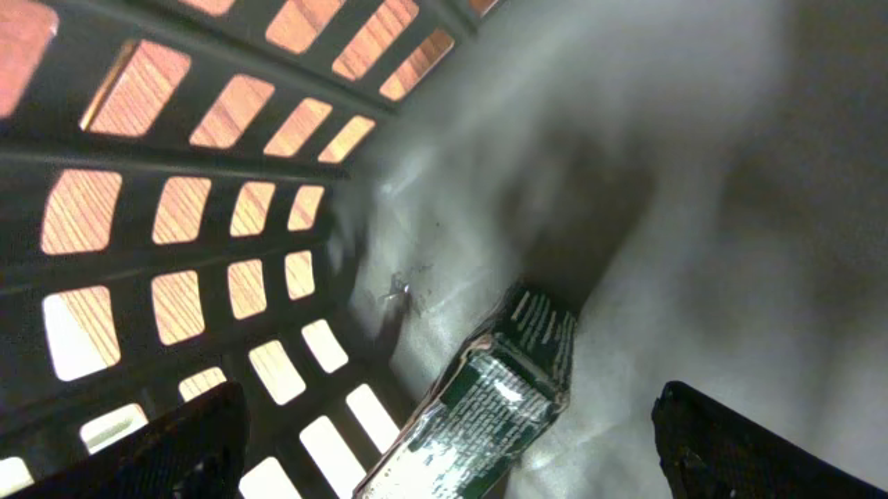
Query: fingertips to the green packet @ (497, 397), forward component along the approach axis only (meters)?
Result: Approx. 0.006 m.
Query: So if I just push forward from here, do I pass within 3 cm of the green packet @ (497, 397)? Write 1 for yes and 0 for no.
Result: 1
